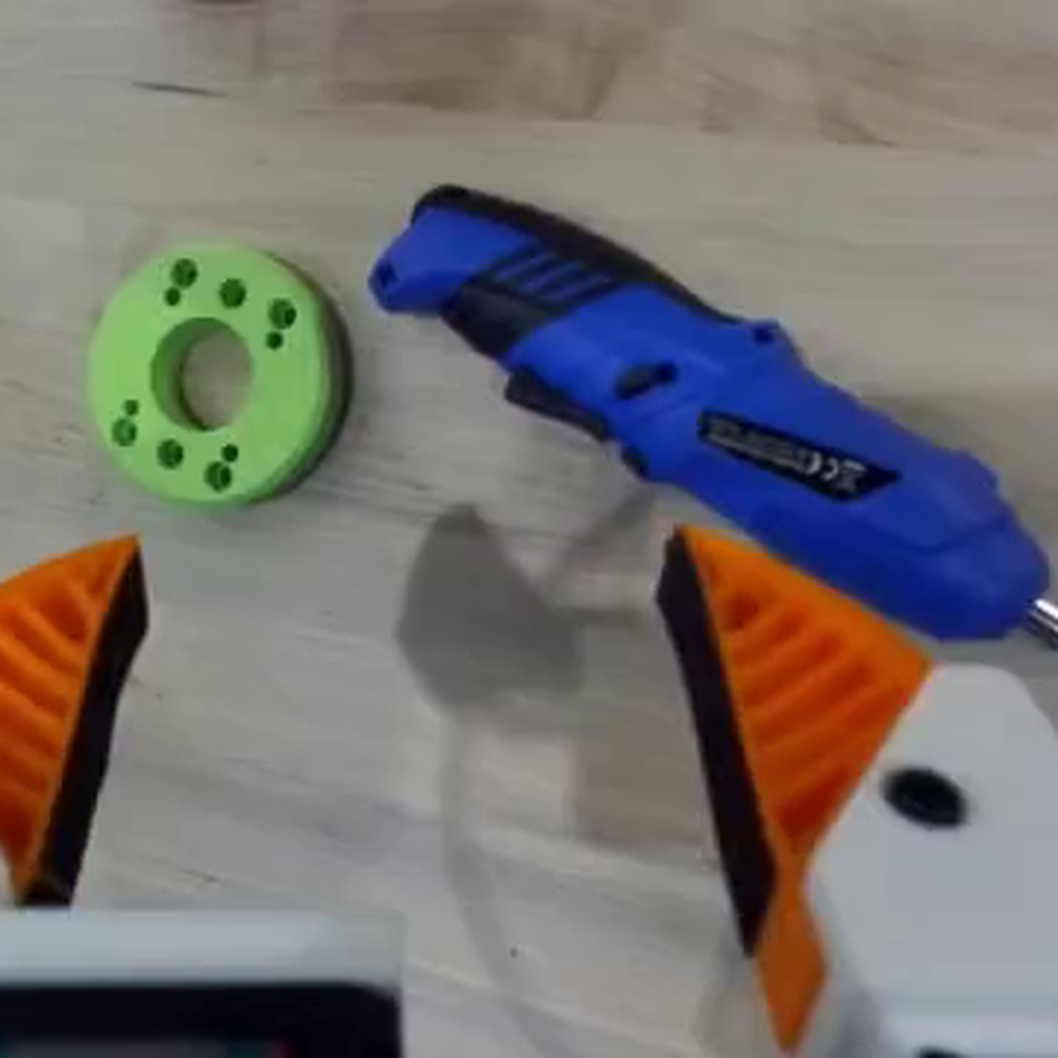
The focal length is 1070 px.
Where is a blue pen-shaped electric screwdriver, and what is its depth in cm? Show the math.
Location: (677, 380)
Opposite edges: (410, 229), (1043, 589)
Apparent span = sqrt((1043 - 410)**2 + (589 - 229)**2) = 728 px
Actual span ~ 19.6 cm
Depth = focal length * actual span / apparent span = 1070 * 19.6 / 728 = 28.8 cm
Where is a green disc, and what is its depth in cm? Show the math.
Location: (207, 289)
Opposite edges: (217, 245), (217, 504)
Apparent span = 504 - 245 = 259 px
Actual span ~ 8.6 cm
Depth = focal length * actual span / apparent span = 1070 * 8.6 / 259 = 35.5 cm
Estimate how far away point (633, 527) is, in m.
0.338
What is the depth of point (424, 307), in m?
0.326
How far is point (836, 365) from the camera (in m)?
0.321
